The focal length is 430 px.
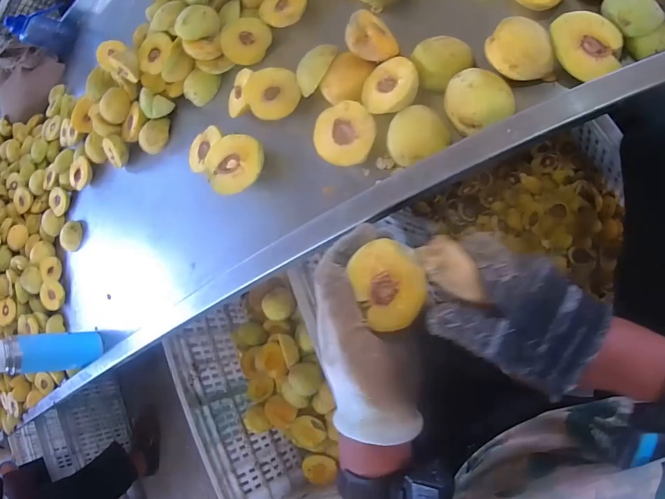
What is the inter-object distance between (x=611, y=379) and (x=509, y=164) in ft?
1.801

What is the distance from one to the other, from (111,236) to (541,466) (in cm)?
72.8

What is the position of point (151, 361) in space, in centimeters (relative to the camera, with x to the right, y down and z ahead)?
(-51.7, 30.1, 110.0)

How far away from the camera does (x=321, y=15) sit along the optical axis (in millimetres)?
514

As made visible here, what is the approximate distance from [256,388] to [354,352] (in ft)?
1.956

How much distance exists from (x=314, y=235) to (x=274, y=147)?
162 mm

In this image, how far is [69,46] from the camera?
91.7 cm

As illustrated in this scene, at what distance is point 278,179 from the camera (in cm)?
49.4

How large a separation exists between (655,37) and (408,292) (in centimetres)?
33.4

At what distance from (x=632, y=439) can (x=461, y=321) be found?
152mm

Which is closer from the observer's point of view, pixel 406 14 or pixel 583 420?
pixel 583 420

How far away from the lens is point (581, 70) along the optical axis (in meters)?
0.301

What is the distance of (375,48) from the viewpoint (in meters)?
0.397

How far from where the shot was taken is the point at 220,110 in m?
0.588

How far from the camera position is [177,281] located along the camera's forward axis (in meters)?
0.575

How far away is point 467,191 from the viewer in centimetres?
74.3

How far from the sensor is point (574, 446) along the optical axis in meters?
0.275

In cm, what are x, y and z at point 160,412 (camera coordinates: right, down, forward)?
(-51.4, 45.7, 110.6)

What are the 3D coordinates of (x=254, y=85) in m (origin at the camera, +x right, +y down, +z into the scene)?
(-0.094, -0.194, 0.472)
